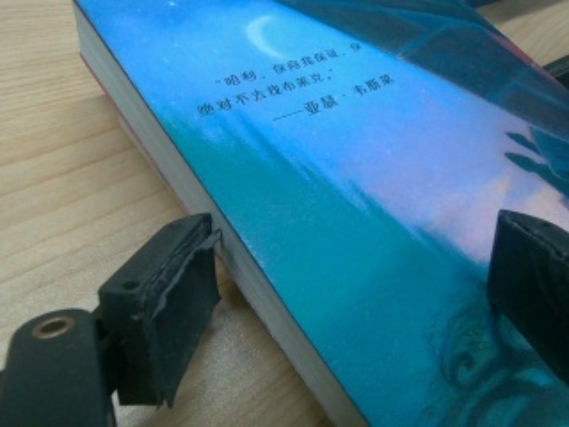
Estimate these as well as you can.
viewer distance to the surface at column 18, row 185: 122 millimetres
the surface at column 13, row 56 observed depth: 147 millimetres
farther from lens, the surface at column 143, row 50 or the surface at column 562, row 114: The surface at column 562, row 114
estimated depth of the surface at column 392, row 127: 115 millimetres
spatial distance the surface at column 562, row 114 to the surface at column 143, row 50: 157 millimetres
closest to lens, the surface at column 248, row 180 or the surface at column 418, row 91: The surface at column 248, row 180
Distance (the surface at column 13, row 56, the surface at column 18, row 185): 58 millimetres
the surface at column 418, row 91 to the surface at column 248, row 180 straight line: 74 millimetres
